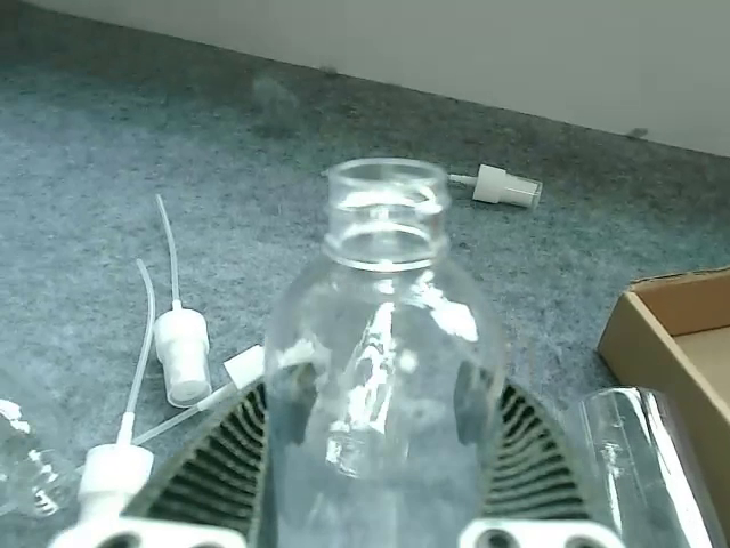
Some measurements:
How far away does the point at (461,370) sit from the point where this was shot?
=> 96mm
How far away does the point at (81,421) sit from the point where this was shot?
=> 217mm
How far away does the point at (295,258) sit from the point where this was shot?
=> 296mm
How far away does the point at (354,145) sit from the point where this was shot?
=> 387mm
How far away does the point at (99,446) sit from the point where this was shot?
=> 190mm
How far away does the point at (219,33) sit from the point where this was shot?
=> 504mm
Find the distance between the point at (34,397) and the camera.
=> 224mm
